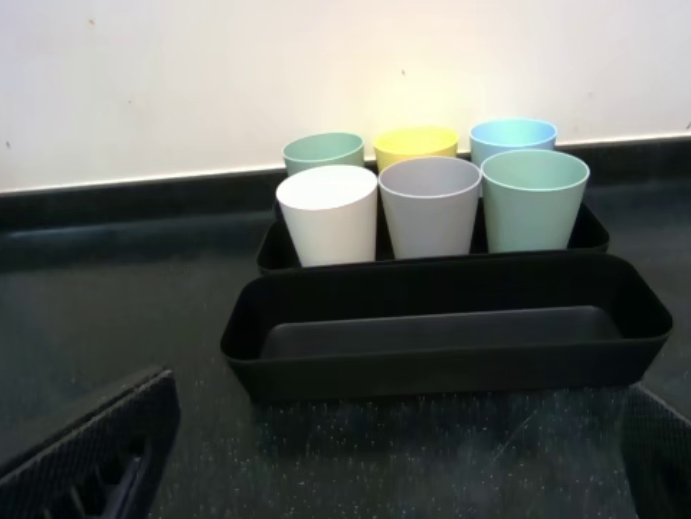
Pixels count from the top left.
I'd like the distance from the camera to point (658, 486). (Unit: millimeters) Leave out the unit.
81
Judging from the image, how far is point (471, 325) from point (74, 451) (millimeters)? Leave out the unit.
293
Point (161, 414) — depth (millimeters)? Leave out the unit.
94
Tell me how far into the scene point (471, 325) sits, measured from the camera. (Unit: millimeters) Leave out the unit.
332
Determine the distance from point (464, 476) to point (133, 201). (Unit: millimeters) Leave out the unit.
454
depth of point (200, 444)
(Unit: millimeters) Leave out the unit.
279
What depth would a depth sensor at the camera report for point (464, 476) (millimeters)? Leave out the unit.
239
